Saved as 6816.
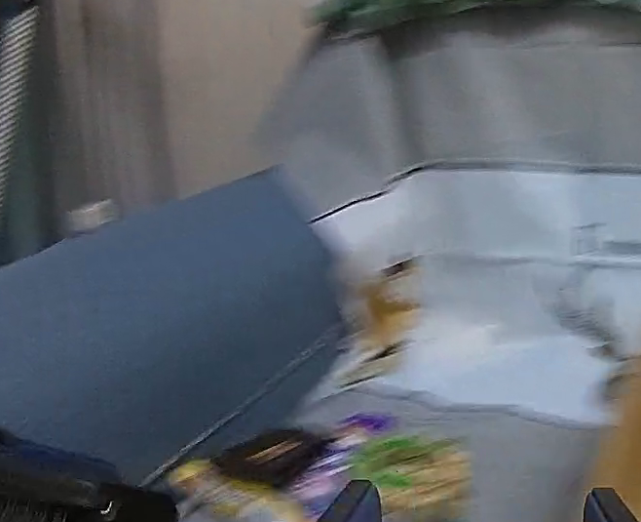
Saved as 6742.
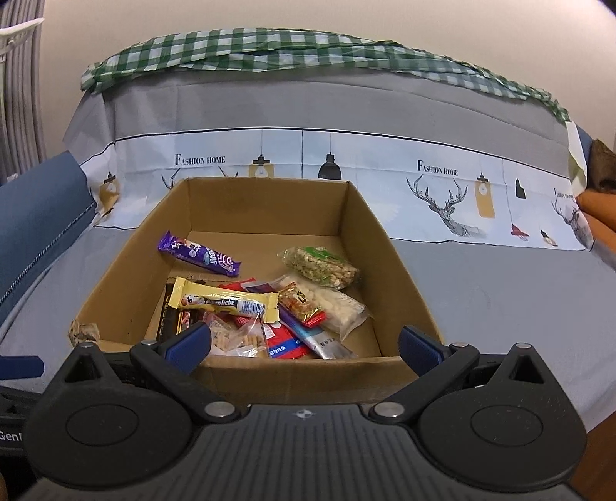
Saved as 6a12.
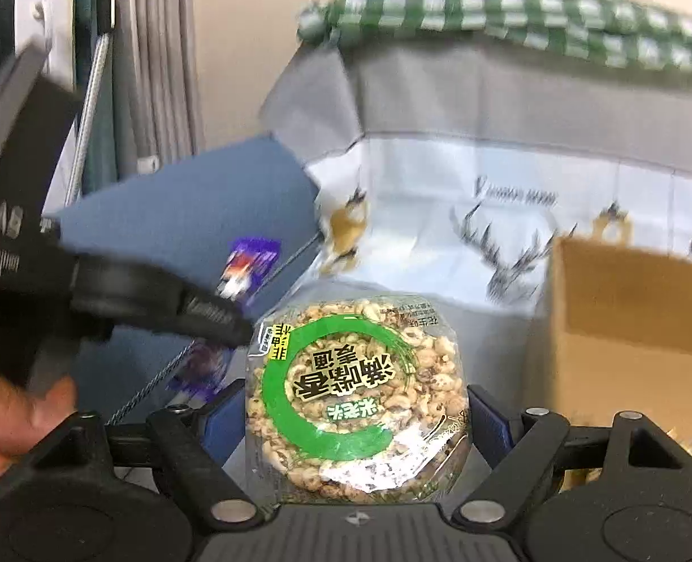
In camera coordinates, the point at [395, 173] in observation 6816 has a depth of 71 centimeters.
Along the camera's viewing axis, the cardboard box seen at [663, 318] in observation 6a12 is 34 centimeters out.
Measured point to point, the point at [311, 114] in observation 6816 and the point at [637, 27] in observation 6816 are 34 centimeters apart.
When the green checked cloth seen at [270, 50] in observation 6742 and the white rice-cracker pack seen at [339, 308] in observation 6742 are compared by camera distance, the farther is the green checked cloth.
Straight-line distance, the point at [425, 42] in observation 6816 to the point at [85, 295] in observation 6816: 44 centimeters.
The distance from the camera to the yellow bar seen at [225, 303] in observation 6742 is 29 centimeters.
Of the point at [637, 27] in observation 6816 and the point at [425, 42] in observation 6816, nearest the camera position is the point at [637, 27] in observation 6816.
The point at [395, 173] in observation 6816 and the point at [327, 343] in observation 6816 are 18 centimeters apart.
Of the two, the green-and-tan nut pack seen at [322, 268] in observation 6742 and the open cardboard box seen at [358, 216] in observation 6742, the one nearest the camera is the green-and-tan nut pack.
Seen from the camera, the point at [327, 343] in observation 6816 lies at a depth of 69 centimeters.
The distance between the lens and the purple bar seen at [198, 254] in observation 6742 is 37 centimeters.
